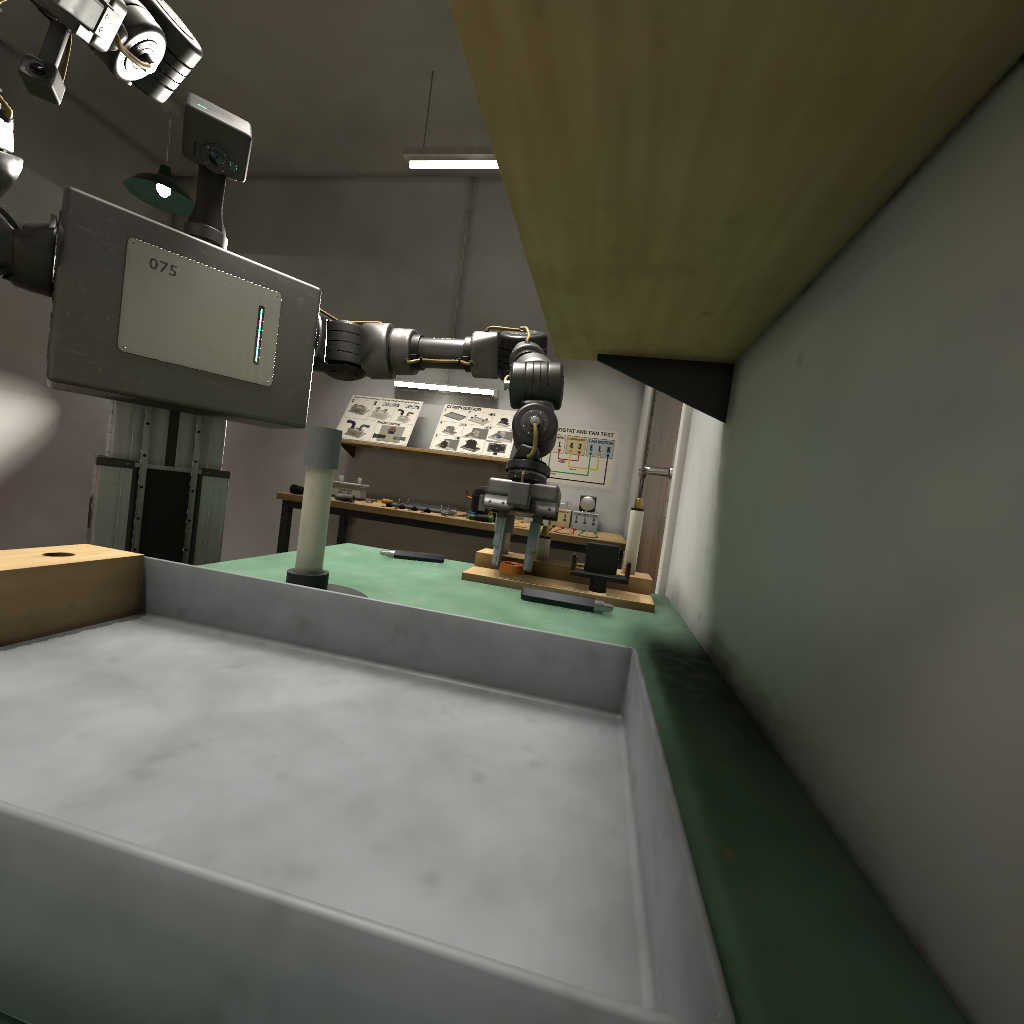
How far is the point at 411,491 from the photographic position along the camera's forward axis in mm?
2598

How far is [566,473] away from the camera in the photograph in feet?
7.967

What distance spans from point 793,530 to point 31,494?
3.343 m

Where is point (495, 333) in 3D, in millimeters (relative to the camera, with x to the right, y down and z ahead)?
(-33, -358, 929)

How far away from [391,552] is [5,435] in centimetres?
268.6

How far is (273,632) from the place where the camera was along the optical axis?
0.346 meters

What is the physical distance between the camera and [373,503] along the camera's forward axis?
87.67 inches

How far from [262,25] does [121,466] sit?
2.042m

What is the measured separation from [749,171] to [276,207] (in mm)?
3328

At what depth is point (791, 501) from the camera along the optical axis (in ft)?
1.077

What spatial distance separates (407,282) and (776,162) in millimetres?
2689

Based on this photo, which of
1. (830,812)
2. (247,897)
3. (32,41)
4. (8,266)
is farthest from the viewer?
(32,41)

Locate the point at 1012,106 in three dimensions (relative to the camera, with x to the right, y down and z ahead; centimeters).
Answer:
(18.9, -15.3, 17.5)

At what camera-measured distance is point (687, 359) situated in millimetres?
553

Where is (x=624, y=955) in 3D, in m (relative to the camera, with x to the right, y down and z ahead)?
(0.034, 0.135, 0.141)

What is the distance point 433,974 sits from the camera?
88 millimetres

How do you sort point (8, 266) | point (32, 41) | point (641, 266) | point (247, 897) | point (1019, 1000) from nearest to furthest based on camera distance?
point (247, 897) → point (1019, 1000) → point (641, 266) → point (8, 266) → point (32, 41)

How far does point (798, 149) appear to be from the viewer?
228mm

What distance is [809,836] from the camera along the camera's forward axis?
0.214m

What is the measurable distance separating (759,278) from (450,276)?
250.7 cm

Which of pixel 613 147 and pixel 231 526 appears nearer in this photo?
pixel 613 147

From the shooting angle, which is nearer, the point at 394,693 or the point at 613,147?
the point at 613,147

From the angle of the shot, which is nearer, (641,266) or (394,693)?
(394,693)
